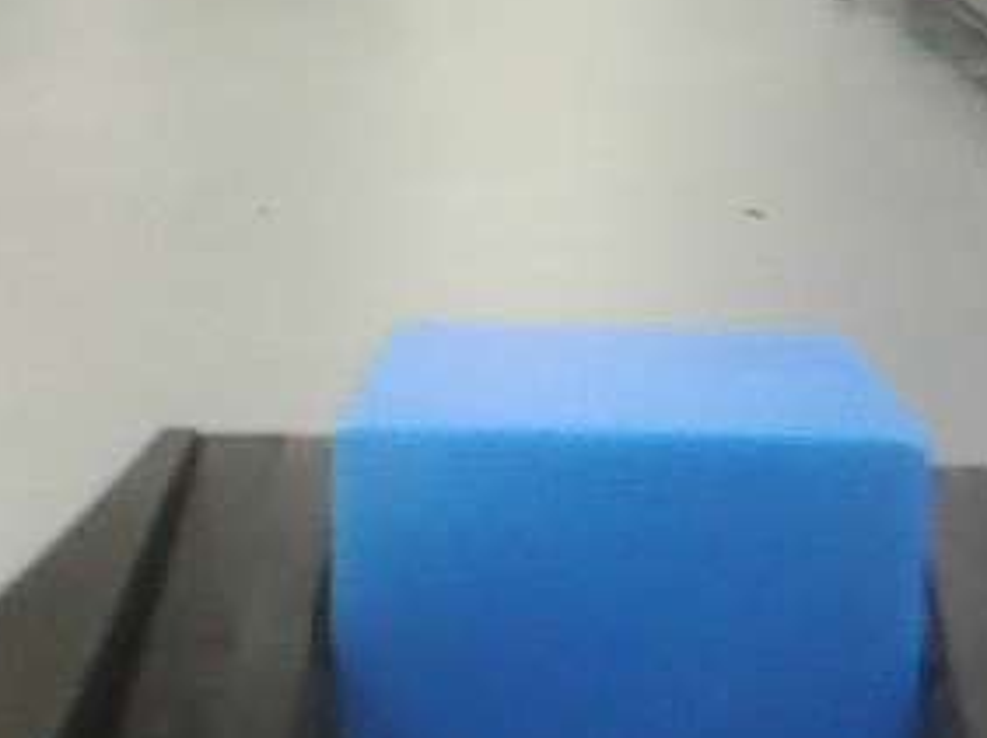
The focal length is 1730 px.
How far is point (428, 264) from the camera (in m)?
2.315
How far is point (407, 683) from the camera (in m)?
0.097
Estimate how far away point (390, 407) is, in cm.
9.6
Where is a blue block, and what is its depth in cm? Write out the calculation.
Pixel: (635, 550)
Opposite edges: (336, 656), (917, 662)
Size in the image = √((917 - 336)² + (662 - 656)²) = 581 px
Real size ≈ 3.2 cm
Distance = focal length · real size / size in the image = 1730 · 3.2 / 581 = 9.5 cm
